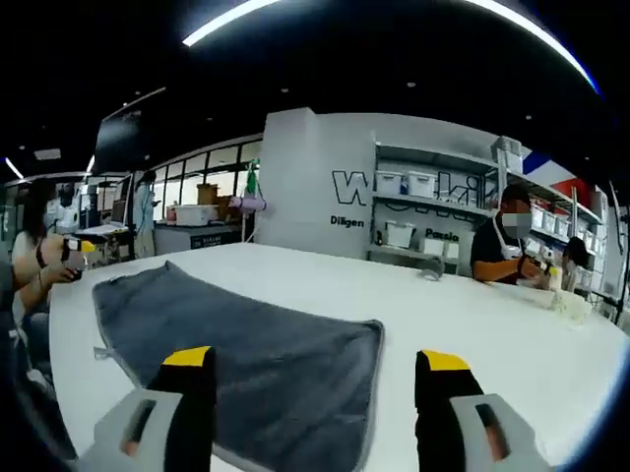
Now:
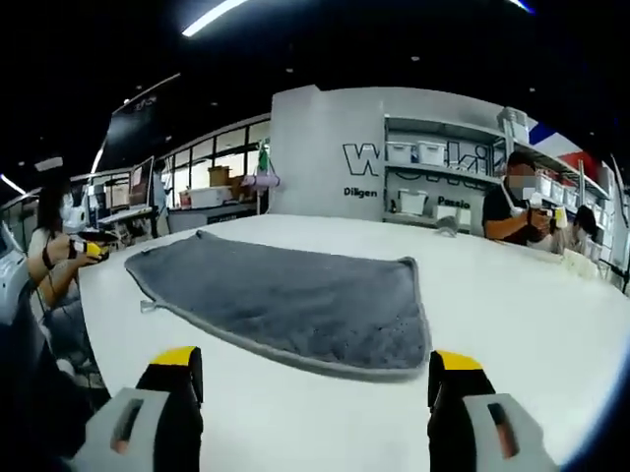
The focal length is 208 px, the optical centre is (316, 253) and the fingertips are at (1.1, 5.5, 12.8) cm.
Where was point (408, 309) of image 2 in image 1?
[354, 402]
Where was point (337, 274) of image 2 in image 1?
[293, 340]
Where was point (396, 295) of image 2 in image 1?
[349, 376]
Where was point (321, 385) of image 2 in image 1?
out of view
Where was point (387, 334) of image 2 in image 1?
[321, 438]
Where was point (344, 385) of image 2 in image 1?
out of view
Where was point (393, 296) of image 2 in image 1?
[346, 377]
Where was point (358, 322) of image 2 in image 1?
[296, 414]
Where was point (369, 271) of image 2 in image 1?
[330, 339]
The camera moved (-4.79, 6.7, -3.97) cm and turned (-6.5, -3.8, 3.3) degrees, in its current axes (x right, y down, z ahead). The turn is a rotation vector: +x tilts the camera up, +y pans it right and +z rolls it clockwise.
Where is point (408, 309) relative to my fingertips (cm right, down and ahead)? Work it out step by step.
Same point in image 1: (354, 402)
Lens distortion: too large to triangulate
Estimated depth ≈ 24.8 cm
Right of the camera ≈ 12.1 cm
Down from the camera ≈ 7.4 cm
From the fingertips = (right, down, depth) - fingertips = (12.1, 7.4, 24.8) - (1.1, 5.5, 12.8) = (11.0, 1.9, 12.0) cm
Is that point where the fingertips would close? no
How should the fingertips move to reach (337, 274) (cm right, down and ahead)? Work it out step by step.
Same point in image 1: (293, 340)
Lens distortion: too large to triangulate
Estimated depth ≈ 35.8 cm
Right of the camera = (x - centre x) × depth / focal length = (337 - 316) × 35.8 / 208 = 3.6 cm
Down from the camera = (y - centre y) × depth / focal length = (274 - 253) × 35.8 / 208 = 3.6 cm
From the fingertips = (right, down, depth) - fingertips = (3.6, 3.6, 35.8) - (1.1, 5.5, 12.8) = (2.5, -1.9, 23.0) cm
Is that point where the fingertips would close? no
